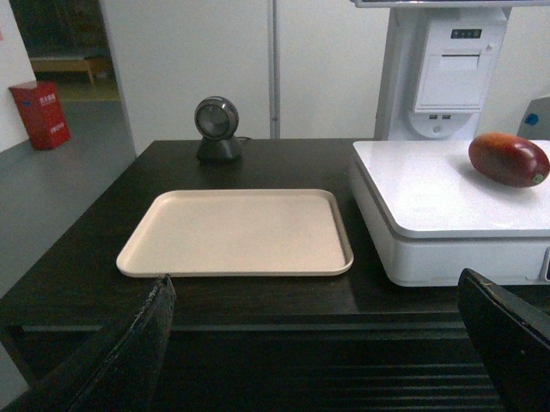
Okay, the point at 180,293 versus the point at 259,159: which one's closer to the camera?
point at 180,293
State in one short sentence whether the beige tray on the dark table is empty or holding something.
The beige tray is empty.
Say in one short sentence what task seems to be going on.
A robot seems to be weighing a piece of fruit on a scale.
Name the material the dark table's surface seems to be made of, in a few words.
Dark-stained wood
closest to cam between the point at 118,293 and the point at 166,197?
point at 118,293
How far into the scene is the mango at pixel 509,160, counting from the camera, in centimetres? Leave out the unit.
40.8
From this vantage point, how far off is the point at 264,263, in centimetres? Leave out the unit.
44.1
